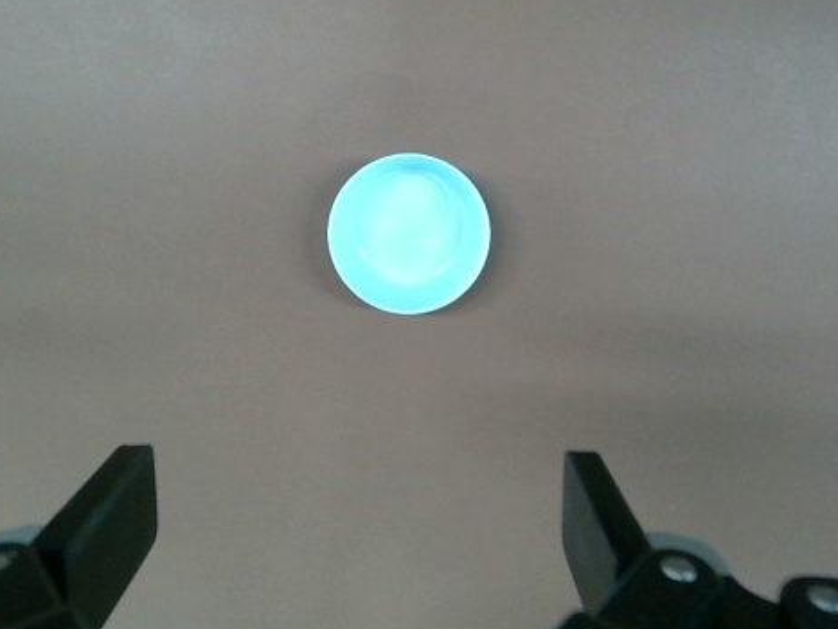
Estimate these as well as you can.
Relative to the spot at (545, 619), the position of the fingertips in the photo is higher.
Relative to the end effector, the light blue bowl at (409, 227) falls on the right.
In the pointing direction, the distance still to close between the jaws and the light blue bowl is 15.5 inches.
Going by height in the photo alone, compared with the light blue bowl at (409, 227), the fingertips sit lower.
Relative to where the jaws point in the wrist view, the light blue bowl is 0.1 inches up.
